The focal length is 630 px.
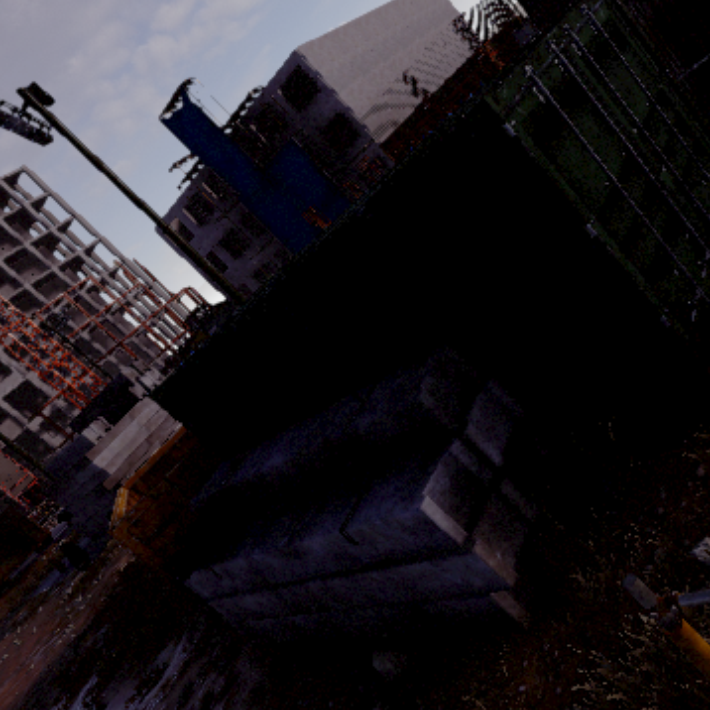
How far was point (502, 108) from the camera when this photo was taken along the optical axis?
3385mm

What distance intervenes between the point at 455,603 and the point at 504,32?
45245mm

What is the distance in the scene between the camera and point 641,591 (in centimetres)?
175

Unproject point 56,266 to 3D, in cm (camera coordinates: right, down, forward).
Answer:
(-3522, -1111, 8398)

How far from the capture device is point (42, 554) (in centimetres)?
3283

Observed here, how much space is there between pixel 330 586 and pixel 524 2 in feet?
145

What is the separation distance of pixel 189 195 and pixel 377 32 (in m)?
20.8

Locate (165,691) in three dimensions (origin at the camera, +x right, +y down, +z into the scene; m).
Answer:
(-2.20, 4.10, 8.43)

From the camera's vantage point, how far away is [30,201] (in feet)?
280

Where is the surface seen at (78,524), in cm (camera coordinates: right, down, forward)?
(-855, 537, 2233)

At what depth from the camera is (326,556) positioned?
489 cm

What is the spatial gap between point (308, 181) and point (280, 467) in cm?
4422

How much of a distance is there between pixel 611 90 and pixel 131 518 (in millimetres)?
7786

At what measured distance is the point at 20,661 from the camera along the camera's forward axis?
1731 cm

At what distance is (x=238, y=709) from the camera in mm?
6454

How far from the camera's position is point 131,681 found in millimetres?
9967

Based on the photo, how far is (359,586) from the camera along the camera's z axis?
15.9 ft
